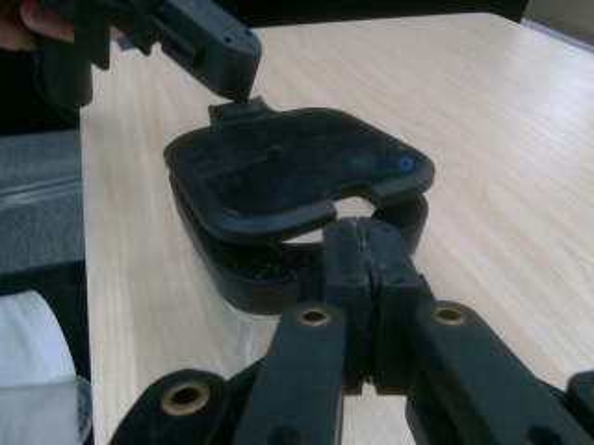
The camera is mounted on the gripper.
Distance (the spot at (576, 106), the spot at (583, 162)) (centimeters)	10.9
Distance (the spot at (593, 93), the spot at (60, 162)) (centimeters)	139.7
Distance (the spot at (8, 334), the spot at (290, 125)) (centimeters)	27.4
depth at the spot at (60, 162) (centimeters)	131.4
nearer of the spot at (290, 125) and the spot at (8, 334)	spot at (290, 125)
